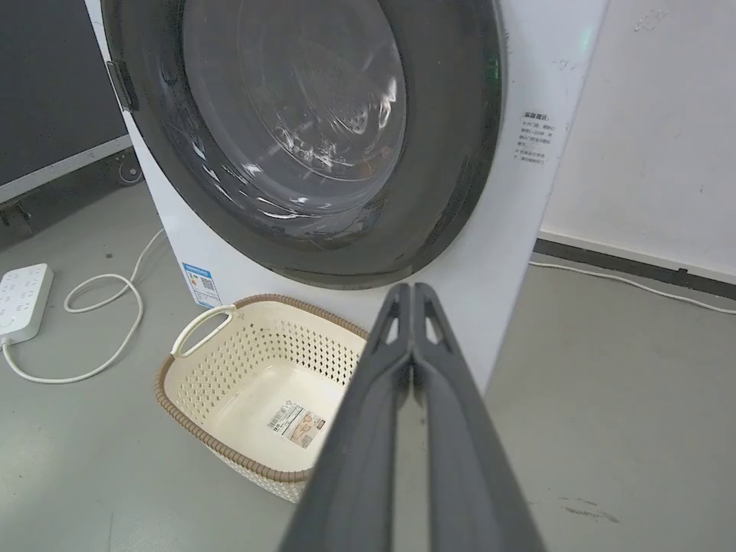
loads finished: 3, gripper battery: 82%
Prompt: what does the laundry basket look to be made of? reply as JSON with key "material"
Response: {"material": "plastic"}

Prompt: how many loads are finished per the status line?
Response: 3 loads

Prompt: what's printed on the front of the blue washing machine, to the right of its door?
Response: The machine is white, not blue, and it has a few lines of small dark text there.

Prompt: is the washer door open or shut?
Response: The washer door is shut.

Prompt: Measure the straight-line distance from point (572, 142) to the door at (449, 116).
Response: Approx. 632 mm

